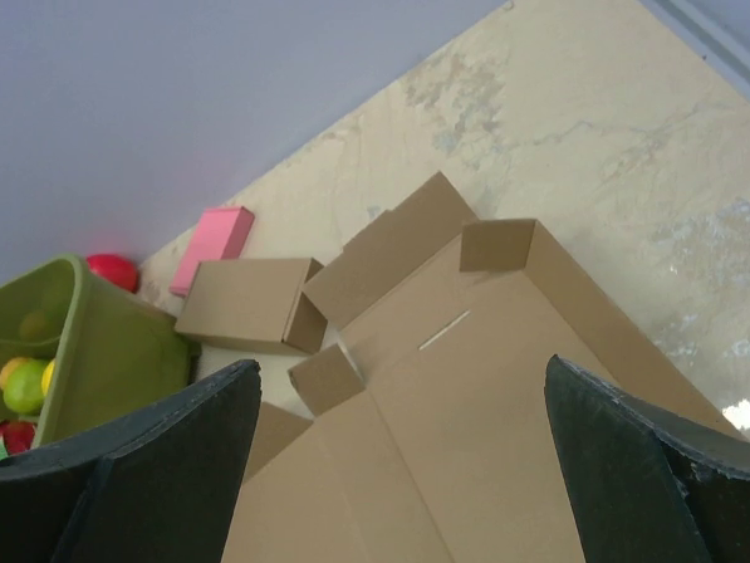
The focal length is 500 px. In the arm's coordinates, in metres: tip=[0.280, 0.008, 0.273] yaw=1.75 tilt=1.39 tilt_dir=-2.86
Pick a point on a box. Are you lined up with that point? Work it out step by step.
Box: pixel (245, 304)
Going straight down, the gripper lands at: (585, 483)
Offset right in the image: about -0.301 m
Offset up in the image: about 0.194 m
Image right, in the arm's axes = (cos(yaw), sin(yaw)) = (cos(1.75), sin(1.75)) = (-0.178, 0.984)
Image up, in the arm's axes = (-sin(yaw), cos(yaw)) = (-0.984, -0.178)
Move = offset right * image right + offset up * image up = -0.301 * (-0.178, 0.984) + 0.194 * (-0.984, -0.178) = (-0.137, -0.331) m
Target = tip + move = (0.280, 0.008) + (-0.137, -0.331) = (0.143, -0.323) m
Distance to move = sqrt((-0.137)^2 + (-0.331)^2) = 0.358 m
Lined up (within 0.02 m)? 0.358 >= 0.02, so no
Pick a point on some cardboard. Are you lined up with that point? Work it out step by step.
Cardboard: pixel (421, 489)
Going straight down, the gripper lands at: (585, 483)
Offset right in the image: about -0.129 m
Offset up in the image: about 0.005 m
Image right, in the arm's axes = (cos(yaw), sin(yaw)) = (cos(1.75), sin(1.75)) = (-0.178, 0.984)
Image up, in the arm's axes = (-sin(yaw), cos(yaw)) = (-0.984, -0.178)
Move = offset right * image right + offset up * image up = -0.129 * (-0.178, 0.984) + 0.005 * (-0.984, -0.178) = (0.018, -0.128) m
Target = tip + move = (0.280, 0.008) + (0.018, -0.128) = (0.298, -0.120) m
Distance to move = sqrt(0.018^2 + (-0.128)^2) = 0.129 m
Lined up (within 0.02 m)? 0.129 >= 0.02, so no
